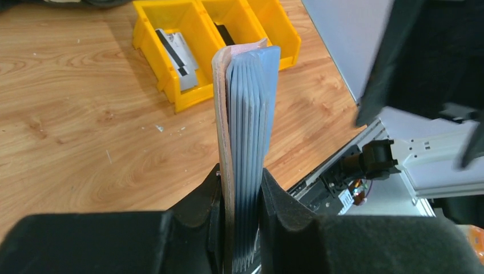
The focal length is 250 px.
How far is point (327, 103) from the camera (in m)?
0.723
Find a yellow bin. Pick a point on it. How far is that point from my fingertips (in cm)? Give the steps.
Where the fingertips would meet: pixel (245, 170), depth ~ 14.9 cm
Yellow bin: pixel (173, 15), depth ~ 46.1 cm
Ahead = object depth - fingertip depth = 46.1 - 14.9 = 31.2 cm
Right of the fingertips ~ -13.6 cm
Down from the fingertips ~ -25.2 cm
Total distance = sqrt(ahead**2 + right**2 + down**2) = sqrt(31.2**2 + (-13.6)**2 + (-25.2)**2) = 42.3 cm
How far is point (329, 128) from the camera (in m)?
0.692
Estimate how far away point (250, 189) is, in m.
0.093
